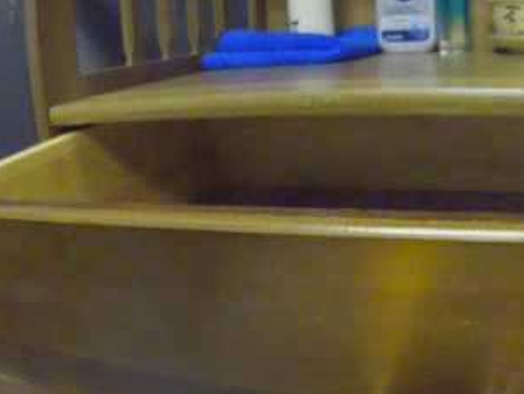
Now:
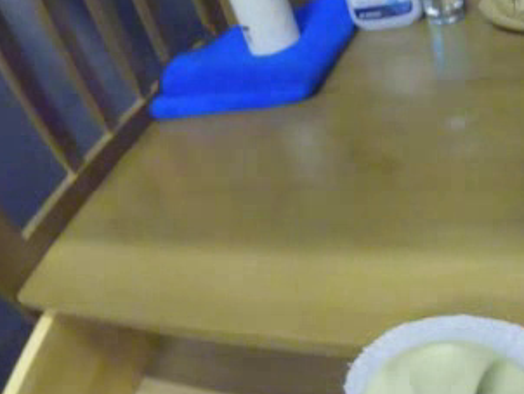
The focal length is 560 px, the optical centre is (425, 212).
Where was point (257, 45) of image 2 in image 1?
[301, 30]
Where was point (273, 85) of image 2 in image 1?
[309, 48]
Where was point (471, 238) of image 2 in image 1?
[476, 82]
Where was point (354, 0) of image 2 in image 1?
[384, 24]
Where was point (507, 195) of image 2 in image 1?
[504, 76]
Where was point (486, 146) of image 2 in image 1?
[486, 70]
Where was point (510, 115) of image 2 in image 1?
[505, 65]
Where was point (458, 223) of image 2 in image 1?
[466, 80]
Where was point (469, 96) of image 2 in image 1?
[472, 63]
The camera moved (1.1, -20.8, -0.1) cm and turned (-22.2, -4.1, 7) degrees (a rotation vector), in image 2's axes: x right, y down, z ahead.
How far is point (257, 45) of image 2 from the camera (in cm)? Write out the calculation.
Same point in image 1: (301, 30)
Lens distortion: too large to triangulate
Depth ≈ 40.8 cm
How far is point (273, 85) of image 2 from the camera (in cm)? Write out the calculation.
Same point in image 1: (309, 48)
Lens distortion: too large to triangulate
Depth ≈ 37.1 cm
